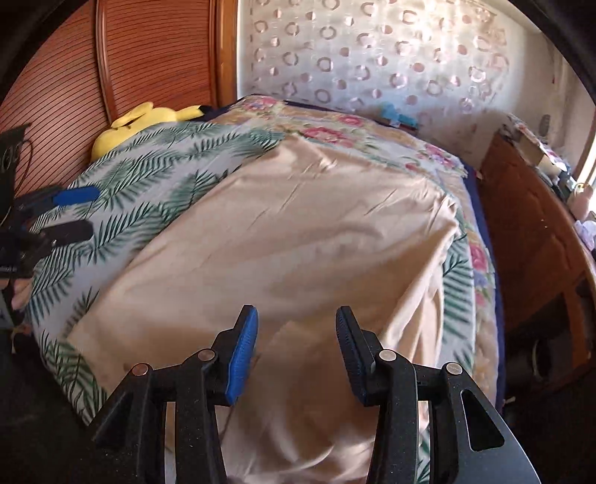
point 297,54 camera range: 1.422 m.
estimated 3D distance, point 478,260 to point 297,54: 2.001 m.
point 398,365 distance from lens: 0.065 m.
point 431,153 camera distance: 1.081 m.
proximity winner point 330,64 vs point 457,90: Point 457,90.
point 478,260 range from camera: 0.564 m.
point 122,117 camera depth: 0.586 m.
